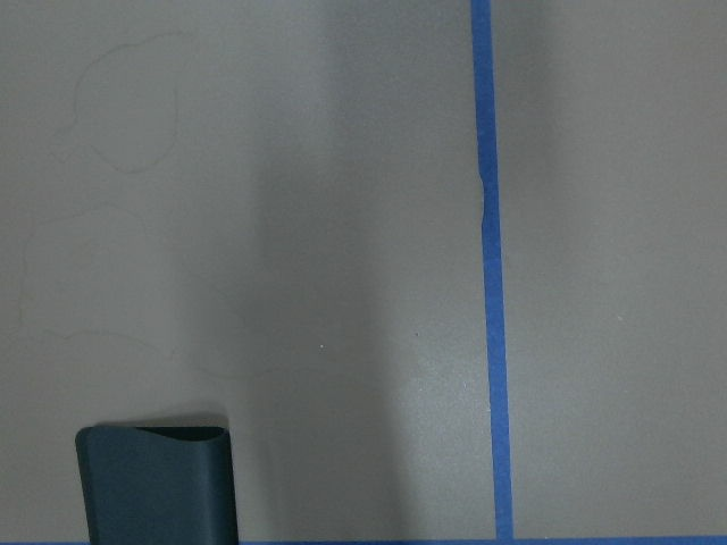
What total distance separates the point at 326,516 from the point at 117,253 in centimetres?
19.9

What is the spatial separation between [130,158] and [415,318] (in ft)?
0.606

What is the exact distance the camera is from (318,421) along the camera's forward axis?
1.008 feet

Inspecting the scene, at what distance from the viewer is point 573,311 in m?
0.283

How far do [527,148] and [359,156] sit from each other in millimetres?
88

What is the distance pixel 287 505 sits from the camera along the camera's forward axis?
318mm

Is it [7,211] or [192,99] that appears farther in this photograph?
[7,211]

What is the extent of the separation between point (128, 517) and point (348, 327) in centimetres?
18.3

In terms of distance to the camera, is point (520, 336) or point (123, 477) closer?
point (520, 336)

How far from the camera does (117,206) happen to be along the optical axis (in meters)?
0.302

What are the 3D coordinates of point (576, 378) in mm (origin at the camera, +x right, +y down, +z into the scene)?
(117, 59, 287)

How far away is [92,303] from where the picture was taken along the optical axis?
1.023 ft

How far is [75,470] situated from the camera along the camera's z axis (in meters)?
0.331

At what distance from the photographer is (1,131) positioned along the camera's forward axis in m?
0.303

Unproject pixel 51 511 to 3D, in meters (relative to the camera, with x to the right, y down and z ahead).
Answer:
(-0.202, 0.156, 0.337)

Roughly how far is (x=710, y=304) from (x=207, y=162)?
0.281 meters

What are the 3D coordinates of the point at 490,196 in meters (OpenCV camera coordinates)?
(0.067, -0.039, 0.279)

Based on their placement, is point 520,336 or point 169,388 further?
point 169,388

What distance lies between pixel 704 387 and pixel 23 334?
39.4cm

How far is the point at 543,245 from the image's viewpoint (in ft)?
0.916

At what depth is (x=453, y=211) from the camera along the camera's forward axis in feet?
0.925
